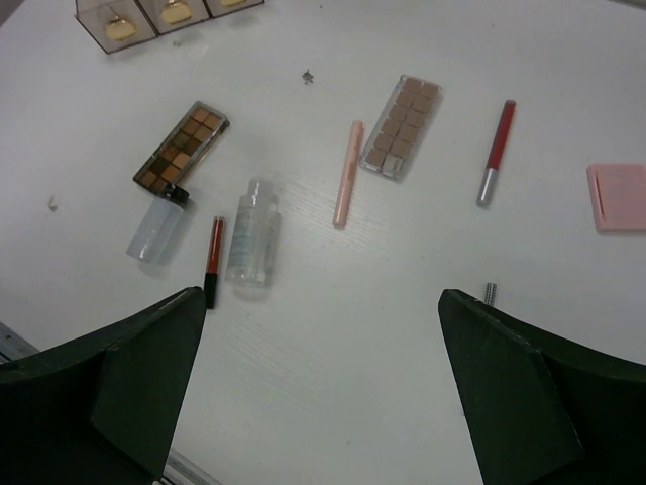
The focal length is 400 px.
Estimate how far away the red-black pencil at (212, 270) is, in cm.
43.9
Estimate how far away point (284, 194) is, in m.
0.455
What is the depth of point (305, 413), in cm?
38.0
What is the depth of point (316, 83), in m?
0.497
